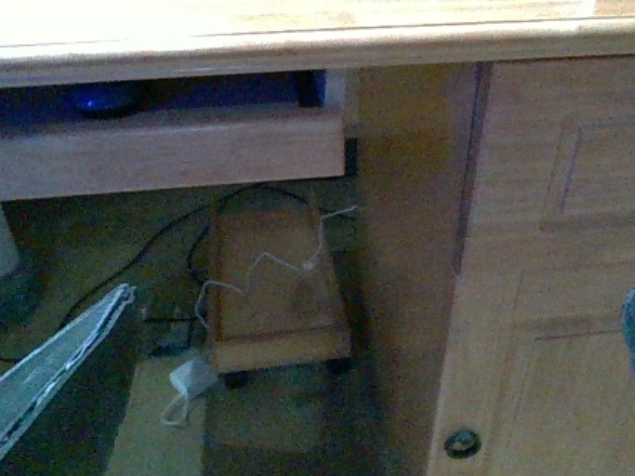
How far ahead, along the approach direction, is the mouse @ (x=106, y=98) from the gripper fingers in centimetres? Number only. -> 27.7
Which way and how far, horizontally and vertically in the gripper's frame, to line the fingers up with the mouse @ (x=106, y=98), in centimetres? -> left by 15.2, then down by 7.7
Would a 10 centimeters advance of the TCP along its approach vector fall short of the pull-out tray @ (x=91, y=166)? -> Yep.
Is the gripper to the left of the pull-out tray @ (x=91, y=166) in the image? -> Nope.
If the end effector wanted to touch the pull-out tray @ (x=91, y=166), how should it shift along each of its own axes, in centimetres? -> left by 16.4, then down by 11.8, then forward by 26.0
